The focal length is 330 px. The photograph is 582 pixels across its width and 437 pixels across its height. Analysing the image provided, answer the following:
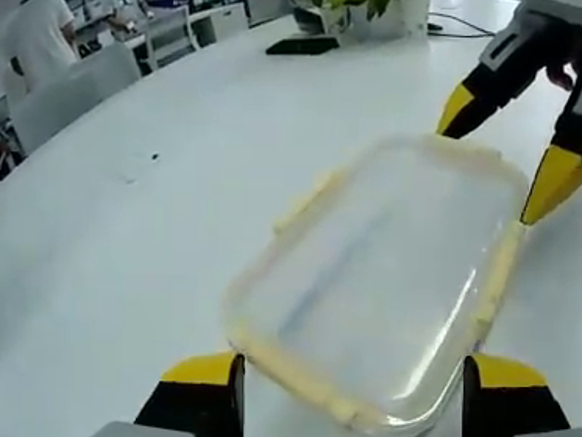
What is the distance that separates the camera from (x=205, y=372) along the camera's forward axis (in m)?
0.097

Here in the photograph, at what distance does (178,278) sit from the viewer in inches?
10.42

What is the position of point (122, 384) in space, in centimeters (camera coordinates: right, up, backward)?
(-13.2, -12.1, -20.1)

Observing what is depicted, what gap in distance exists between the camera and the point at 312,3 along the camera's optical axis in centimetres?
71.0

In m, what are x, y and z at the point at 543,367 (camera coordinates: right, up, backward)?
(0.144, -0.093, -0.139)

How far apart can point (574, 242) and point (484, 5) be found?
1.286m

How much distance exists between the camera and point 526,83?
17.2cm

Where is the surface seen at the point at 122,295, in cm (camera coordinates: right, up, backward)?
(-15.4, -6.9, -26.4)

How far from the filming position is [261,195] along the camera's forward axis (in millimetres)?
318

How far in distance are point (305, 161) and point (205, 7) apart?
4626mm

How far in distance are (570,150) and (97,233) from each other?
437 millimetres

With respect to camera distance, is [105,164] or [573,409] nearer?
[573,409]

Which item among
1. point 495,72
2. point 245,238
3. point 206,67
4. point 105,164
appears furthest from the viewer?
point 206,67

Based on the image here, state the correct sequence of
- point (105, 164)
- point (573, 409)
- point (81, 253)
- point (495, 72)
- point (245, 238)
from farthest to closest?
point (105, 164) > point (81, 253) > point (245, 238) > point (495, 72) > point (573, 409)

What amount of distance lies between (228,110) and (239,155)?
0.159m

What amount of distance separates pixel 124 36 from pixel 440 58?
468.1 centimetres

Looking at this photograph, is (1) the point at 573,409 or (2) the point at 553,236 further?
(2) the point at 553,236

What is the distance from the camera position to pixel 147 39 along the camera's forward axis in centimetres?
254.6

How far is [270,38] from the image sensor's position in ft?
2.887

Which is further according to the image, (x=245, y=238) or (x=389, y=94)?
(x=389, y=94)

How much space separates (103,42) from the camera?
413.8 centimetres

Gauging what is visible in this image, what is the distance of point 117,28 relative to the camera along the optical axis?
366.9 centimetres

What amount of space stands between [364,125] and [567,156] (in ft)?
0.892
